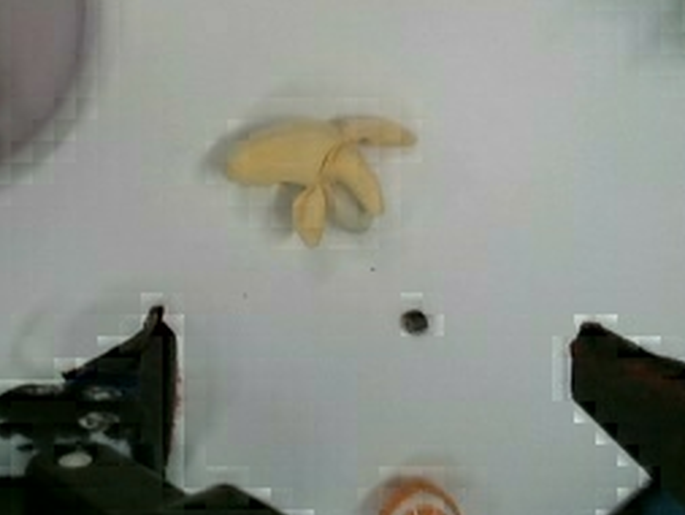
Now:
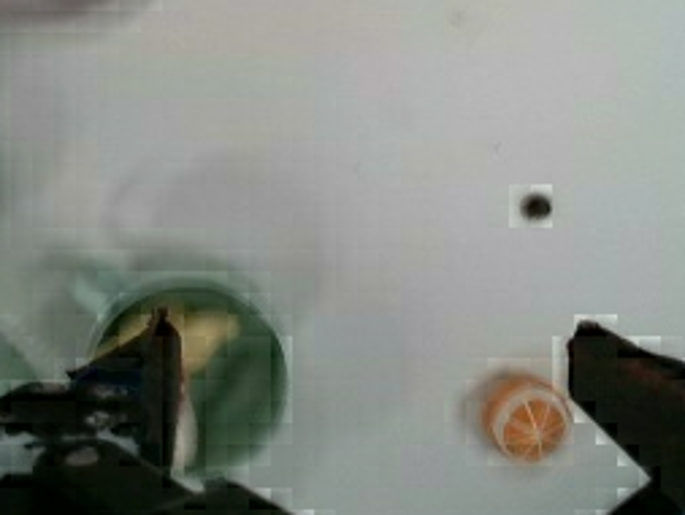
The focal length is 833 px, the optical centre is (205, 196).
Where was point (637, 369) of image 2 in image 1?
on the gripper
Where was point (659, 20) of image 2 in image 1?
out of view
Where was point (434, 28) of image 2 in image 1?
out of view
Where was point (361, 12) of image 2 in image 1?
out of view
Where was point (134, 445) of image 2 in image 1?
on the gripper
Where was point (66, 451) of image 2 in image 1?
on the gripper
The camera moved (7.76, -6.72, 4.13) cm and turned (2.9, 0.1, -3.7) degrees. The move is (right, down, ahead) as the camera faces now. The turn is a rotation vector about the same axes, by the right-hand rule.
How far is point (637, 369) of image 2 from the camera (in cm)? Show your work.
In image 1: it moves with the camera, so can't triangulate
Depth by eye ≈ 14.7 cm
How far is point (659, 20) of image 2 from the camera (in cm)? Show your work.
In image 1: out of view, so can't triangulate
Depth by eye ≈ 53.7 cm
